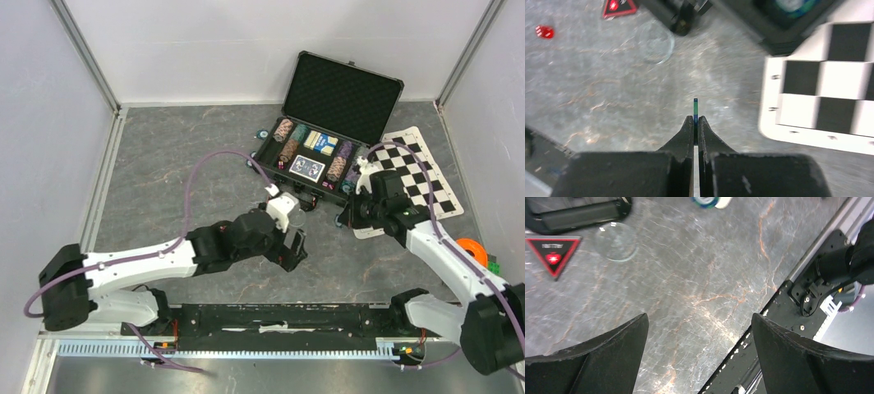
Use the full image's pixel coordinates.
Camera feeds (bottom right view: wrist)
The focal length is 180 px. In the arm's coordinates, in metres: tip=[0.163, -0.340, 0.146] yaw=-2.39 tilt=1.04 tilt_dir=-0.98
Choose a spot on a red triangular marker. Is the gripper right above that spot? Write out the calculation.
Red triangular marker: at (553, 255)
Going straight down, the gripper lands at: (678, 319)
Gap right in the image ~ -0.169 m
Gap up in the image ~ 0.084 m
Image right, in the arm's axes = (cos(yaw), sin(yaw)) = (cos(-2.39), sin(-2.39)) = (-0.731, -0.683)
Image up, in the arm's axes = (-sin(yaw), cos(yaw)) = (0.683, -0.731)
Move = gap right * image right + gap up * image up = -0.169 * (-0.731, -0.683) + 0.084 * (0.683, -0.731) = (0.181, 0.054) m
New position = tip + move = (0.163, -0.340) + (0.181, 0.054) = (0.344, -0.286) m
Distance to move = sqrt(0.181**2 + 0.054**2) = 0.189 m
Lined up (within 0.02 m)? 0.189 >= 0.02, so no
